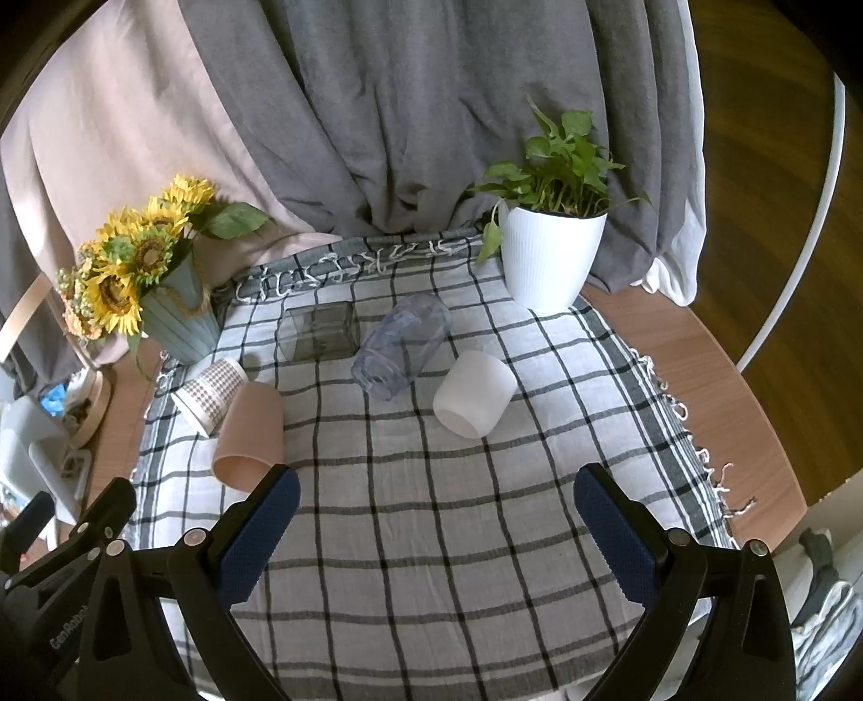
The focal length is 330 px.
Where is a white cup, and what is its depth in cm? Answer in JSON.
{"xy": [472, 398], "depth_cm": 29.2}
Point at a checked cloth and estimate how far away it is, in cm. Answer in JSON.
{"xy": [436, 563], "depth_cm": 25.1}
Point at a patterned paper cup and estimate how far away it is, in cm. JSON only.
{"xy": [205, 398], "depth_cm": 31.8}
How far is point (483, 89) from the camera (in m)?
0.34
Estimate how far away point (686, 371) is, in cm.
36.1
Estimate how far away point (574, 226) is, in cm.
31.7
